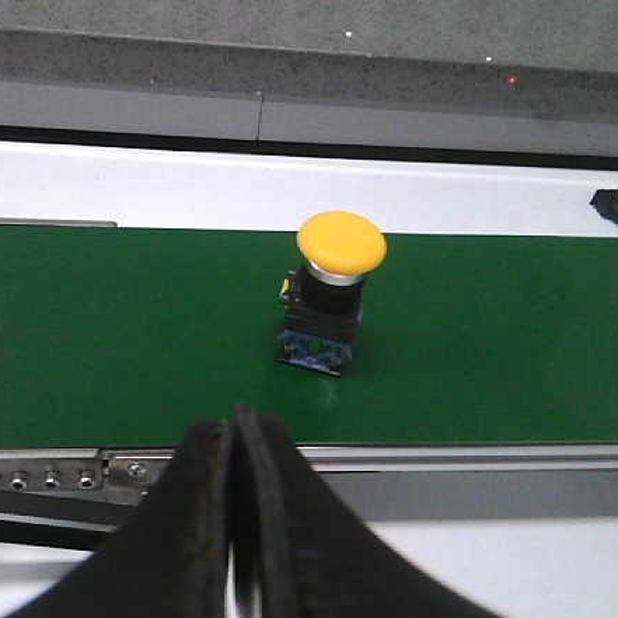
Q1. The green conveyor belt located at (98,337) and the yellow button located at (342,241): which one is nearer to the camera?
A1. The yellow button.

